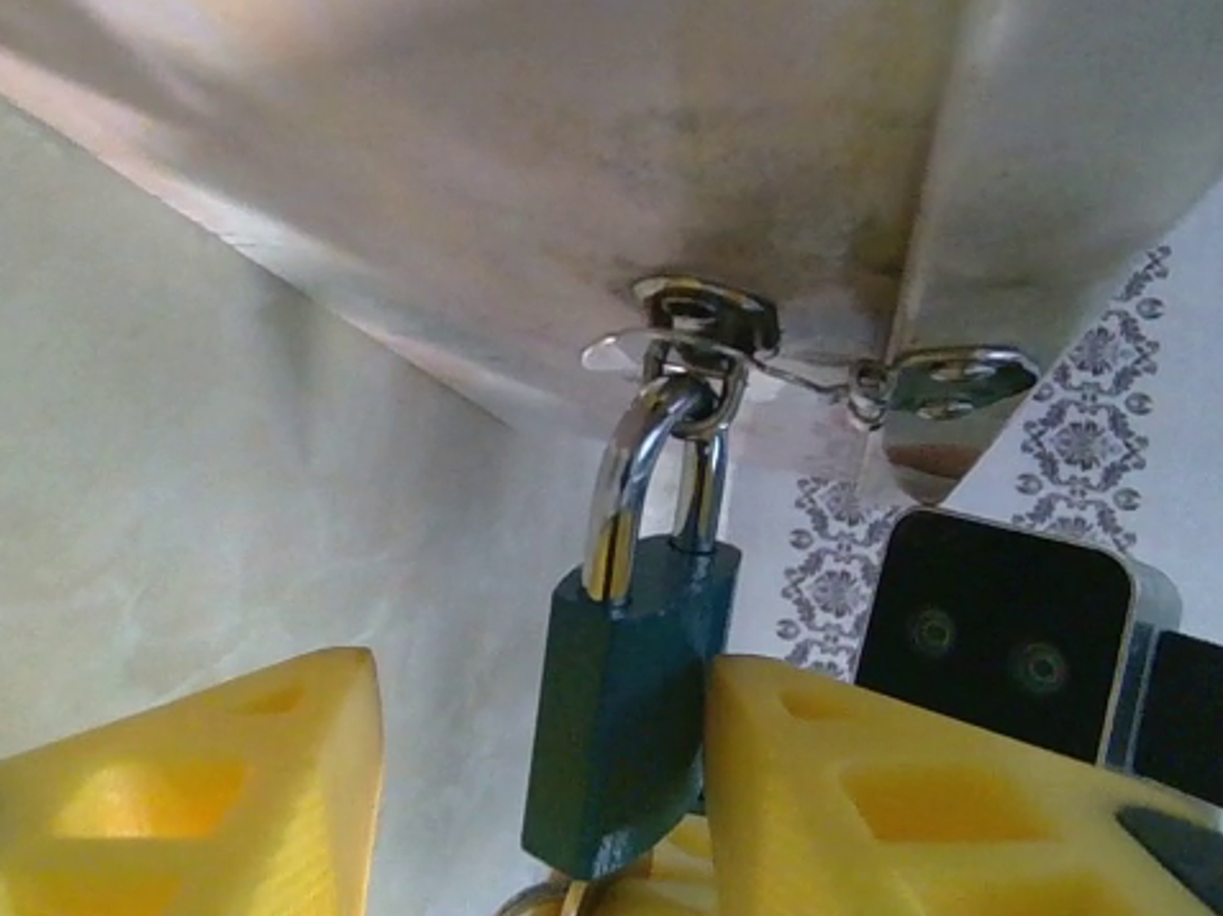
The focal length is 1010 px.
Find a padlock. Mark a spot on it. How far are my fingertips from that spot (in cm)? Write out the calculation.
Where the fingertips would meet: at (543, 702), depth ≈ 9.4 cm
Padlock: at (639, 619), depth ≈ 8.9 cm
Forward = object depth - fingertip depth = 8.9 - 9.4 = -0.5 cm
Right of the fingertips ≈ 0.8 cm
Down from the fingertips ≈ -0.9 cm
Total distance = √(forward² + right² + down²) = √((-0.5)² + 0.8² + (-0.9)²) = 1.3 cm
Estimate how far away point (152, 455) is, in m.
0.11
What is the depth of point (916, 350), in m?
0.09
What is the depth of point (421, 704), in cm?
18.6
